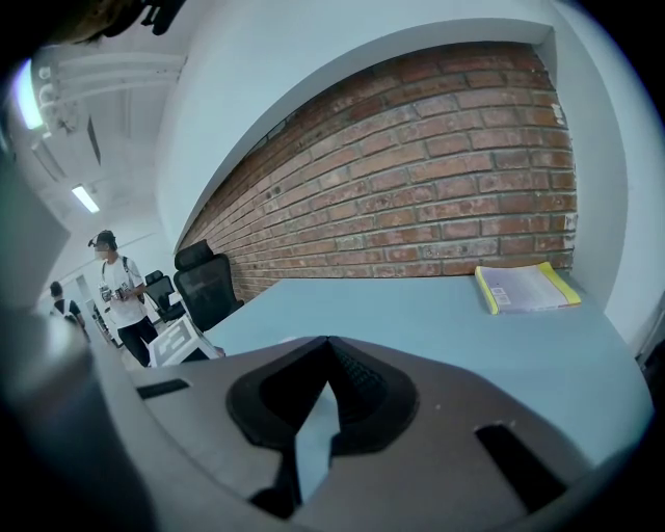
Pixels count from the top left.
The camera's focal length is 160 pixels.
(1) At what distance from the camera does the surface at 366,377 appear (mm)? Reply in plain English.
Solution: Somewhere near 68 mm.
(2) How far does the surface at 312,257 lie from the point of view of this shot (mm)? Reply in plain English.
Solution: It's roughly 694 mm from the lens.
(3) I want to know how far the surface at 236,276 is from the surface at 270,255. Report lengths in mm. Reply in plain English.
Solution: Roughly 668 mm in a straight line.
